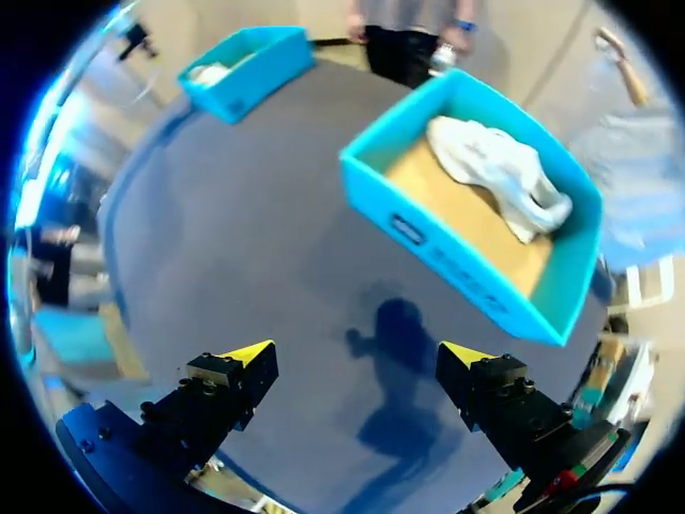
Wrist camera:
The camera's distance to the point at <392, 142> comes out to twelve inches.
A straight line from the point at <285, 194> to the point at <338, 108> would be nine inches long.
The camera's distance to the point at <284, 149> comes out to sixteen inches.
